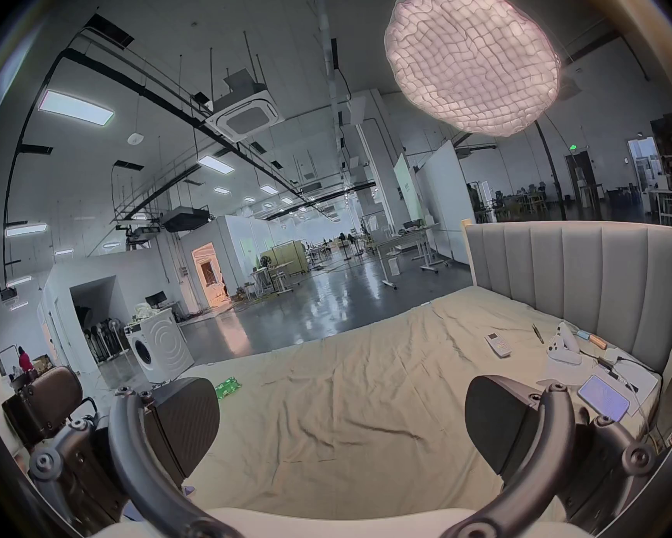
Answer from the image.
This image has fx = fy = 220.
> Please give distance of point (315,85) from point (448,315). In m, please.
Roughly 6.46 meters
> Say how far point (380,458) is from point (305,319). In m, please.
Roughly 2.97 meters
> Which has the larger distance to the camera, point (305,319) or point (448,315)?
Point (305,319)
> Which of point (262,241) or point (380,458) is the shorter distance from the camera?
Point (380,458)
> Compute the depth of point (333,320) in camera coordinates. In m, please.
Roughly 2.85 meters
> Can you tell how far point (386,173) is from the camera in m?
Roughly 5.88 meters
> How far does the camera sit from point (315,85) in m?
Roughly 4.60 meters
> If you stretched a string from point (333,320) straight to point (262,241), how long would it be in m?
Roughly 5.55 meters
